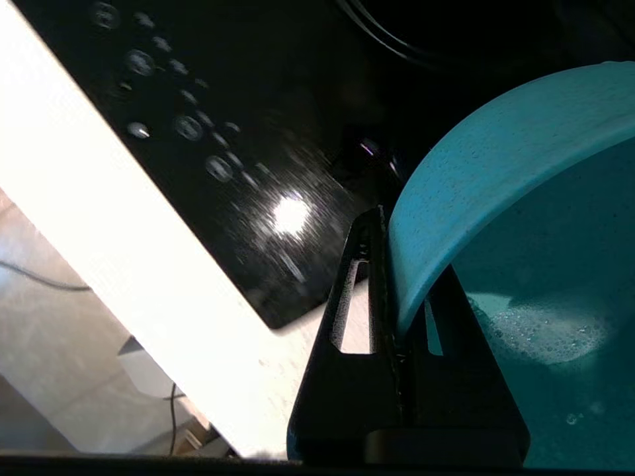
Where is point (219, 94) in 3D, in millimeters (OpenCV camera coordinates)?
(-55, -82, 251)

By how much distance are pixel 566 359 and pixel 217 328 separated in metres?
0.222

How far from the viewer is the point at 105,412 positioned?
60.69 inches

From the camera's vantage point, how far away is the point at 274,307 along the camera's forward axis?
296 millimetres

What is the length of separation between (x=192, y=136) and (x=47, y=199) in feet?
0.374

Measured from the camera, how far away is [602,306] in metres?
0.173

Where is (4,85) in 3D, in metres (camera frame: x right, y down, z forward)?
(-0.187, -0.092, 0.270)

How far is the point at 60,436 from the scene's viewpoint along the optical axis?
5.355 ft

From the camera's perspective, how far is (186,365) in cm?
32.5

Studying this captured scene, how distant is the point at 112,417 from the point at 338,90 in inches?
65.37

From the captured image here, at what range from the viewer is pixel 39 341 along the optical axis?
4.847 ft

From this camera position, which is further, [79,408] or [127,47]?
[79,408]

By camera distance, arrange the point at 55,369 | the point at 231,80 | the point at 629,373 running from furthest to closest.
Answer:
the point at 55,369 > the point at 231,80 > the point at 629,373

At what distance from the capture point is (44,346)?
1.480m

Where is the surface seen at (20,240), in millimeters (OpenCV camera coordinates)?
(-891, 9, 1343)

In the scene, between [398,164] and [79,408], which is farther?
[79,408]

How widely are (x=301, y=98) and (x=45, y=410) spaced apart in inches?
70.86

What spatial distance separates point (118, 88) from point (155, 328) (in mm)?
164

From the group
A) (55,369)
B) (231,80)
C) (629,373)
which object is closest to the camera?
(629,373)

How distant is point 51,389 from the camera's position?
1.549m

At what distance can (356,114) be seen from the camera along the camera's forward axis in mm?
242
